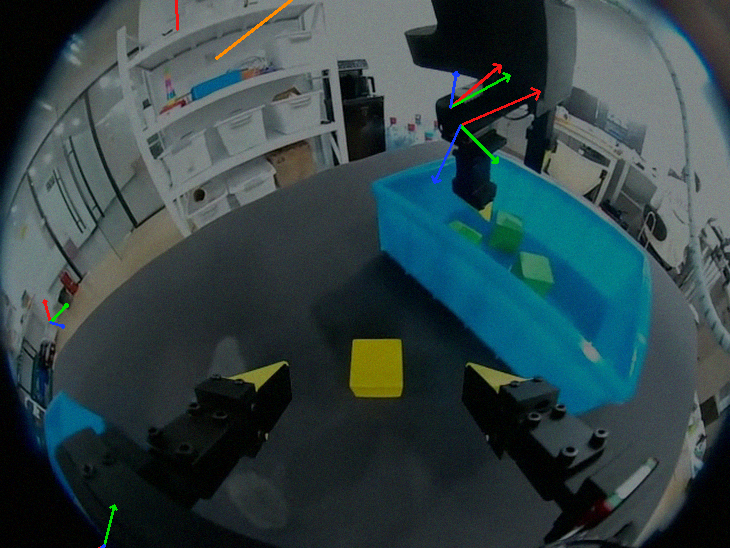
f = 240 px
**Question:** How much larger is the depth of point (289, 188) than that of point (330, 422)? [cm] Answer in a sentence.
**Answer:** The distance from the camera to point (289, 188) minus the distance to point (330, 422) comes out to 20.1 cm.

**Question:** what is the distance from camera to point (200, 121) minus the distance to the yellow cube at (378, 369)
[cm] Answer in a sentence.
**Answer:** Depth-wise, point (200, 121) exceeds the yellow cube at (378, 369) by 89.1 cm.

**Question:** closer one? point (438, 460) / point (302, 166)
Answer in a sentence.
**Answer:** Point (438, 460) and point (302, 166) differ in depth, and the closer of them is point (438, 460).

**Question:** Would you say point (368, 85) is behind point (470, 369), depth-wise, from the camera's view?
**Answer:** yes

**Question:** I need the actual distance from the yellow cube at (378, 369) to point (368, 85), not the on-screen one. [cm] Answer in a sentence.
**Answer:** The real-world distance between the yellow cube at (378, 369) and point (368, 85) is approximately 182.9 cm.

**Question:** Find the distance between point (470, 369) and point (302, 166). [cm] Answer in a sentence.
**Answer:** The actual distance between point (470, 369) and point (302, 166) is close to 164.9 cm.

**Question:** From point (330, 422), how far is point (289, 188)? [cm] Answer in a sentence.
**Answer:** The direct distance between point (330, 422) and point (289, 188) works out to 32.5 cm.

